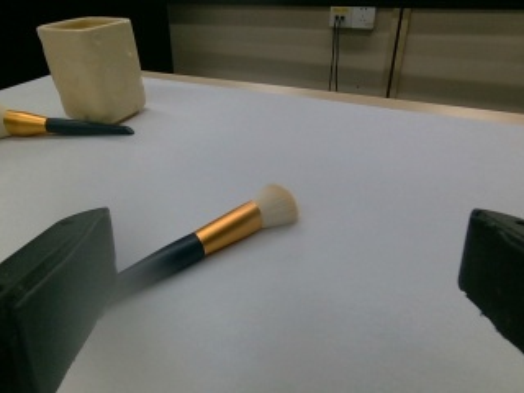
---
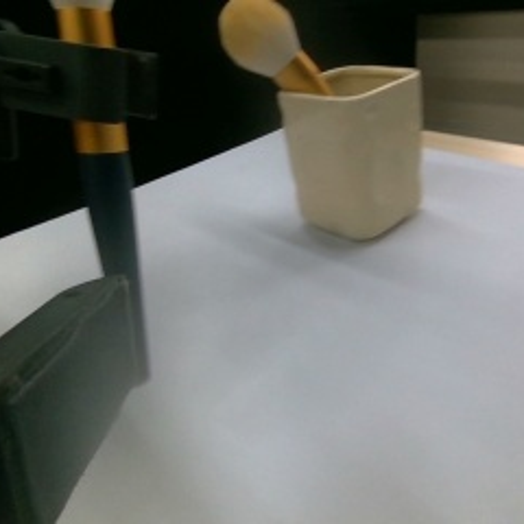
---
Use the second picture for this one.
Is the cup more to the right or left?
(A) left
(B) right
(B) right
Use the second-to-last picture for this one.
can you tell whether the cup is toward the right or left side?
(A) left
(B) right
(A) left
